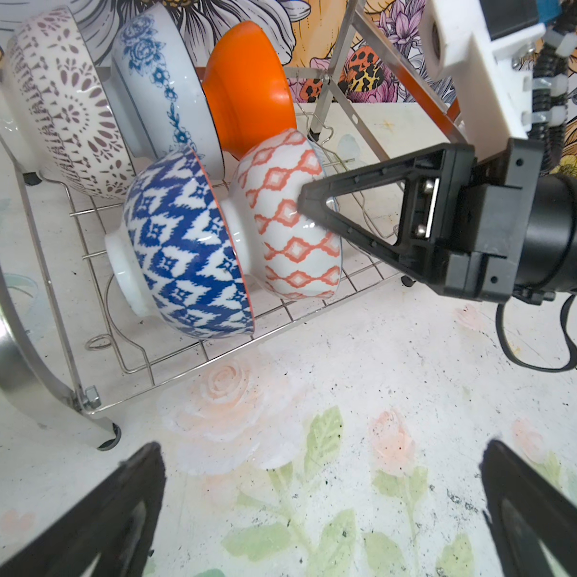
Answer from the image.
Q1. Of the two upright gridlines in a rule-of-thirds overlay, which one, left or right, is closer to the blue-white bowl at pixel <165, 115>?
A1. left

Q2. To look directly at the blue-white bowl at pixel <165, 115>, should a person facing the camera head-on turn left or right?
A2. right

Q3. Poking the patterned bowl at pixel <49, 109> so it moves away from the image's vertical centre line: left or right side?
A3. right

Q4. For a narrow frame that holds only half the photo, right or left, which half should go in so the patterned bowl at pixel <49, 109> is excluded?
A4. right

